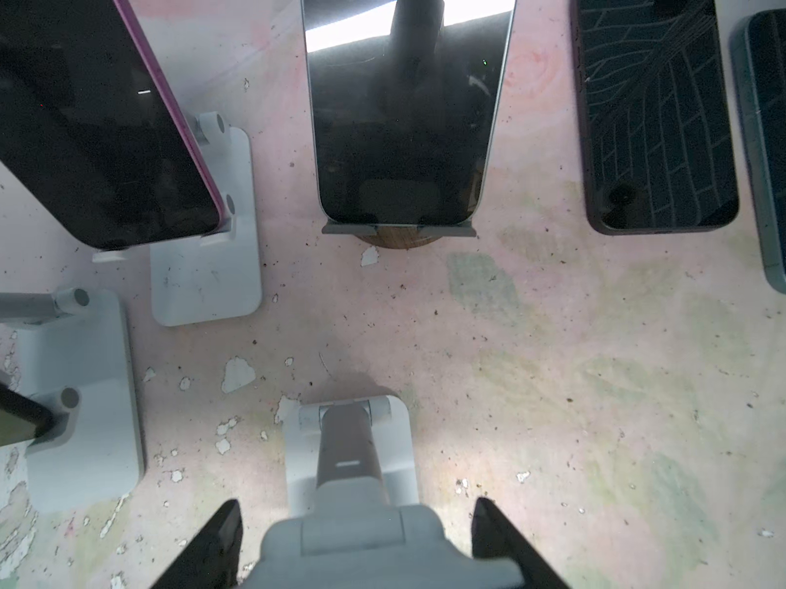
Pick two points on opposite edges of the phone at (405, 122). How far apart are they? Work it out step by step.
Physical span: about 6.9 cm
Opposite edges: (309, 122), (495, 122)
Span in pixels = 495 - 309 = 186 px
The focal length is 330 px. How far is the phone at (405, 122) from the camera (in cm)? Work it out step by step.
Depth = focal length * physical span / span in pixels = 330 * 6.9 / 186 = 12.2 cm
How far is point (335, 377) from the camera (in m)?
0.183
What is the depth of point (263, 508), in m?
0.178
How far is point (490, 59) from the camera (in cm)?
11.1
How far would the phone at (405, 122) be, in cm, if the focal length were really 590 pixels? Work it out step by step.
Depth = focal length * physical span / span in pixels = 590 * 6.9 / 186 = 21.9 cm
